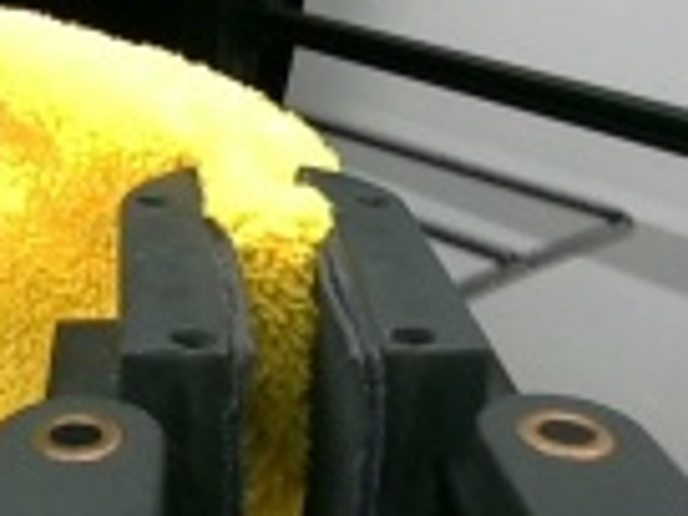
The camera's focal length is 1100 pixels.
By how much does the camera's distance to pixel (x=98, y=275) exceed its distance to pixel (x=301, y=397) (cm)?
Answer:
3.3 cm
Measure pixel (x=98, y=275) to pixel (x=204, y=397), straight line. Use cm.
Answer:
5.4 cm
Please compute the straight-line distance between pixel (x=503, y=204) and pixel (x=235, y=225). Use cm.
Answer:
152.9 cm
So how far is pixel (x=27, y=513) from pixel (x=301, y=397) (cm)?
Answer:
3.5 cm
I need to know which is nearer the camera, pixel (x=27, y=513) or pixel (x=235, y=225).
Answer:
pixel (x=27, y=513)
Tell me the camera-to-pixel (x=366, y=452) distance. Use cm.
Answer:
8.1 cm
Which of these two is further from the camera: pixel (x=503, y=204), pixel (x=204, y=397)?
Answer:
pixel (x=503, y=204)
